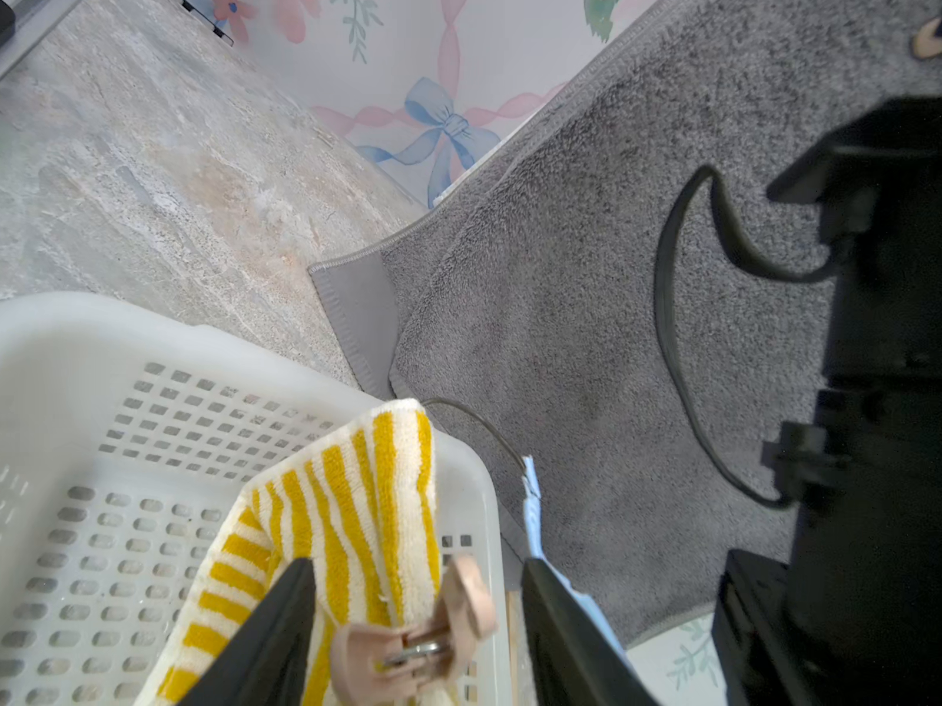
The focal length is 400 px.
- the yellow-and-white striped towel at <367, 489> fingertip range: 5 centimetres
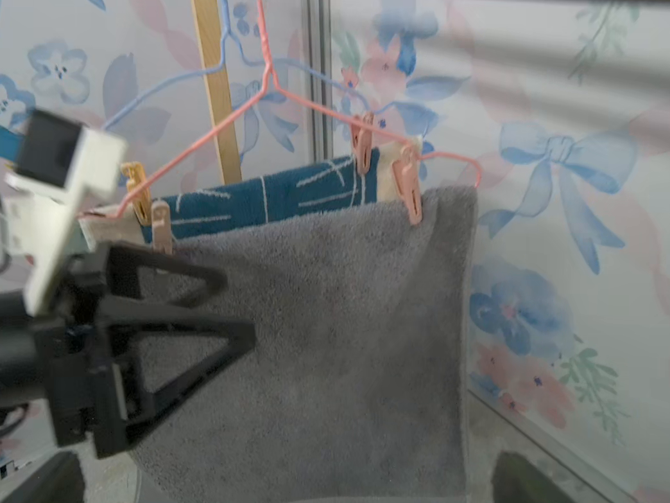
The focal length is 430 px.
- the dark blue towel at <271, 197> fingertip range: 35 centimetres
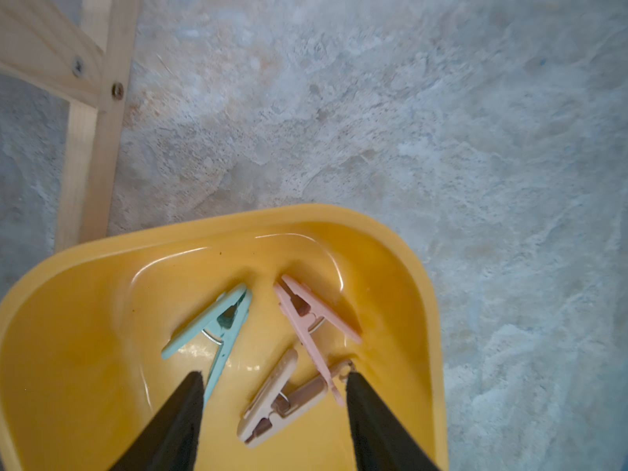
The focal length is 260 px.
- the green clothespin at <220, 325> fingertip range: 6 centimetres
